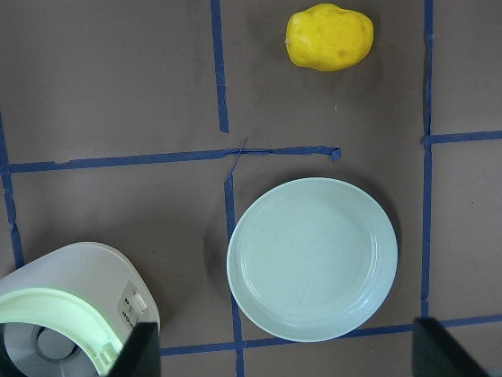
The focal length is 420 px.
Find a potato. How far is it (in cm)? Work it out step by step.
Location: (330, 36)
Edges: (286, 29), (371, 46)
Size in the image = √((371 - 286)² + (46 - 29)²) = 87 px
True size ≈ 9.0 cm
Depth = focal length · true size / size in the image = 420 · 9.0 / 87 = 43.4 cm
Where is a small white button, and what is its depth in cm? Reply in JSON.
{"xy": [136, 302], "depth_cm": 40.9}
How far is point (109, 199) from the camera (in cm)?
47.4
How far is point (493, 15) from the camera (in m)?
0.473
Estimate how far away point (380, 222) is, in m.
0.486
